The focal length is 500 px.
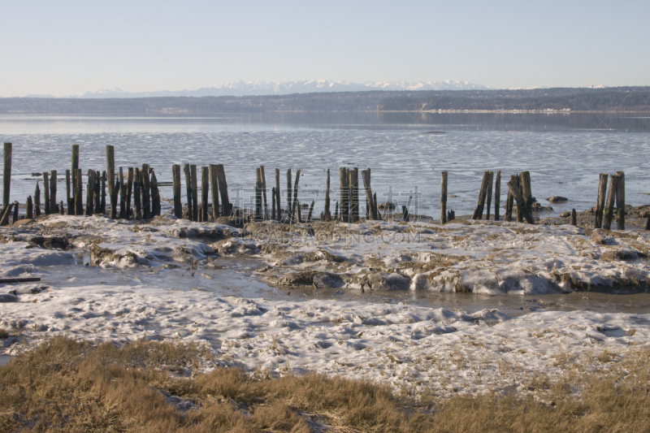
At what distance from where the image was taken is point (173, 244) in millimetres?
14516

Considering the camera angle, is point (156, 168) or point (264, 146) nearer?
point (156, 168)

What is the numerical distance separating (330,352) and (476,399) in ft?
8.14

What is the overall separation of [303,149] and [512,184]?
1223 inches

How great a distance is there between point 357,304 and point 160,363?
4645 millimetres

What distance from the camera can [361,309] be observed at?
9.88 m

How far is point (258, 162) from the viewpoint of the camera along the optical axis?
35.1 m

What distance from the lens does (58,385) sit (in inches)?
228

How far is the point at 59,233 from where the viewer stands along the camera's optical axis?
15.3 metres

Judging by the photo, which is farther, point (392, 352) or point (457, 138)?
point (457, 138)

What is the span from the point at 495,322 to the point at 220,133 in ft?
219

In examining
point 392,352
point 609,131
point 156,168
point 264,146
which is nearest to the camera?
point 392,352

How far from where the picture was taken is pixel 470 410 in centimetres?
575

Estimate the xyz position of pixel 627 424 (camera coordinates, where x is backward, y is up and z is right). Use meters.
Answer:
(-5.62, -2.35, 3.42)

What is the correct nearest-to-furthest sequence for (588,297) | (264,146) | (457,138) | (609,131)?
1. (588,297)
2. (264,146)
3. (457,138)
4. (609,131)

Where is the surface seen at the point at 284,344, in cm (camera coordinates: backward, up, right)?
(-802, -205, -65)

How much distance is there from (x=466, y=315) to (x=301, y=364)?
3.83 meters

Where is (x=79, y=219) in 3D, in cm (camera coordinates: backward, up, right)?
(-1717, -11, -848)

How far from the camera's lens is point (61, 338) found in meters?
7.28

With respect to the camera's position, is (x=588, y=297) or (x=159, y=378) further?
(x=588, y=297)

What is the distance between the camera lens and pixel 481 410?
18.8 ft

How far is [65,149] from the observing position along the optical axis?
4466 cm

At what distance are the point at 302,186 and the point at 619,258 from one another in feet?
53.5
